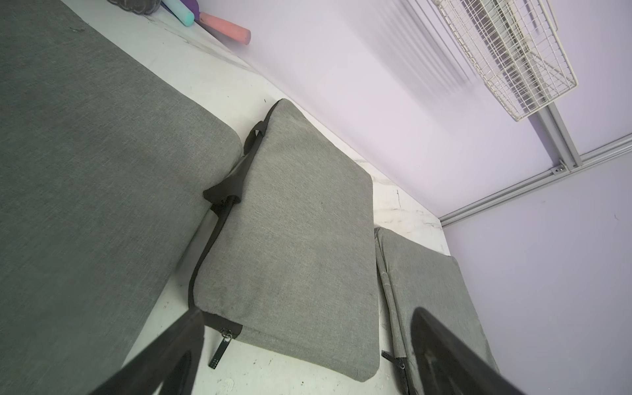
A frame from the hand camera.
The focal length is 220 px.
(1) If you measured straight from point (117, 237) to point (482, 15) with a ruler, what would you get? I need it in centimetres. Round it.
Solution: About 64 centimetres
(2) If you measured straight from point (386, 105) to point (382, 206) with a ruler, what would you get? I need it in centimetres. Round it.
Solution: About 25 centimetres
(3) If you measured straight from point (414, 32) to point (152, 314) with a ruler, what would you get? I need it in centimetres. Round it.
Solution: About 63 centimetres
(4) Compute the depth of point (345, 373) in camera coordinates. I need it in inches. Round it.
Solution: About 12 inches
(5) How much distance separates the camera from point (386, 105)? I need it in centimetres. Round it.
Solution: About 59 centimetres
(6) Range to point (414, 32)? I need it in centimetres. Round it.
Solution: About 47 centimetres
